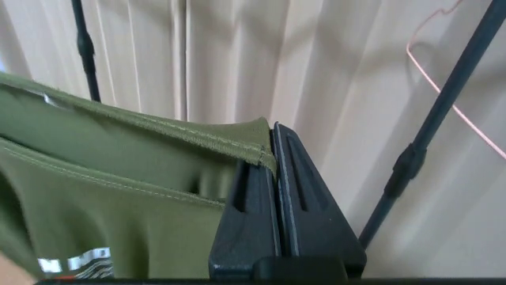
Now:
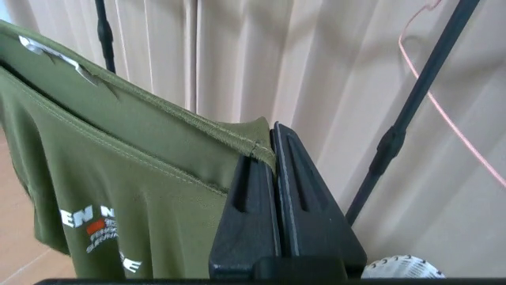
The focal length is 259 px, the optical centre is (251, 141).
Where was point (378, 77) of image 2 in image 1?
[383, 87]
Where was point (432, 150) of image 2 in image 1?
[441, 163]
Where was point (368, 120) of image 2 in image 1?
[372, 133]
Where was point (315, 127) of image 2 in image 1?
[316, 141]
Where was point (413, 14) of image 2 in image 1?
[420, 19]
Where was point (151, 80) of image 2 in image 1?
[138, 96]
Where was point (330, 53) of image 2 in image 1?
[331, 62]
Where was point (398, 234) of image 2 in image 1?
[409, 255]
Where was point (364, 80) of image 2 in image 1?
[368, 90]
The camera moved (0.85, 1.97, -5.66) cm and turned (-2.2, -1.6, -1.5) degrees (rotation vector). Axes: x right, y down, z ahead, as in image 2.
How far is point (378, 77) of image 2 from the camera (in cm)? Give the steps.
In image 1: (383, 87)
Lens distortion: small
Corrected for the turn = (383, 87) rotated by (2.2, 1.6, 1.5) degrees = (395, 79)
Disparity in x = 395 - 378 = 17 px
Pixels from centre = 395 - 251 = 144 px
Depth = (focal length · move right - pixels from centre · move ahead) / disparity = (259 · 0.85 - 144 · (-5.66)) / 17 = (220.15 - (-815.04)) / 17 = 1035.19 / 17 = 60.9 cm
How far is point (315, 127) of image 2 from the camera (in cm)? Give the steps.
In image 1: (316, 141)
Lens distortion: small
Corrected for the turn = (316, 141) rotated by (2.2, 1.6, 1.5) degrees = (324, 133)
Disparity in x = 324 - 315 = 9 px, too small to triangulate
Depth by eye ≈ 75.8 cm
